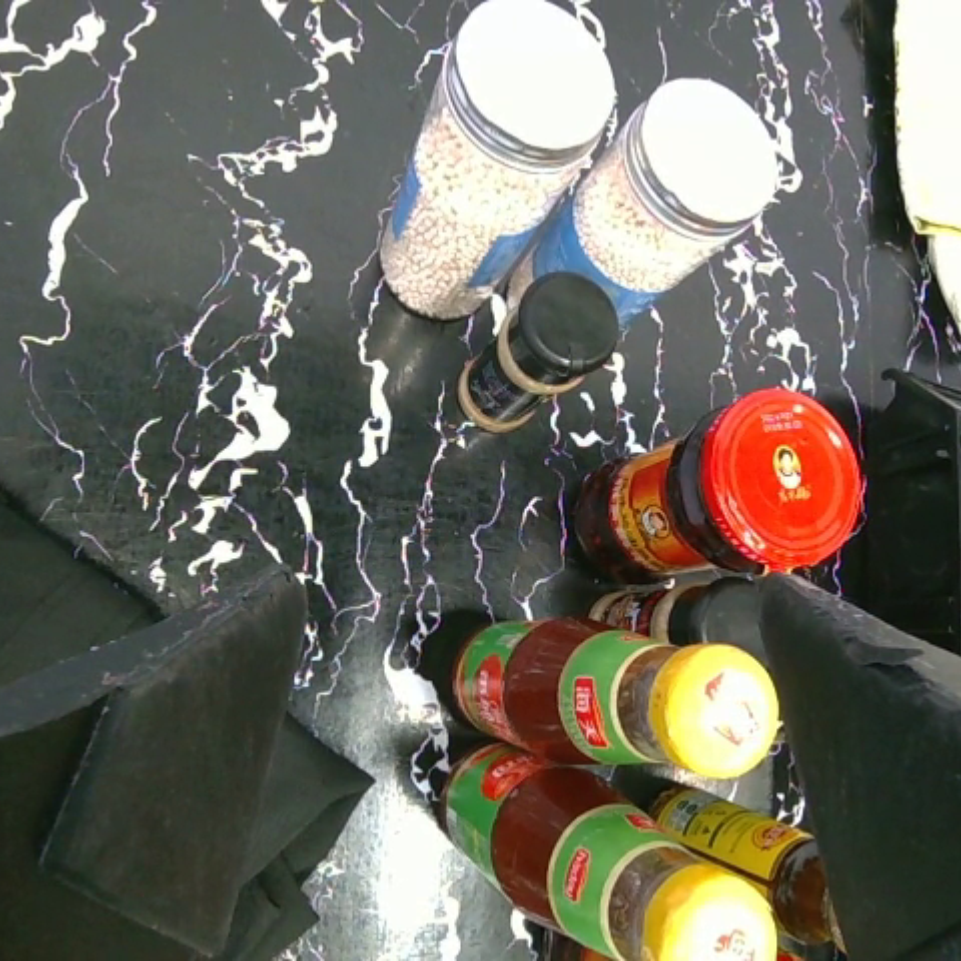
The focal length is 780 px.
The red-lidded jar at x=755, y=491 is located 14.9 cm from the end effector's fingertips.
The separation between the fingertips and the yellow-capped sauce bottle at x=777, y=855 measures 21.1 cm.
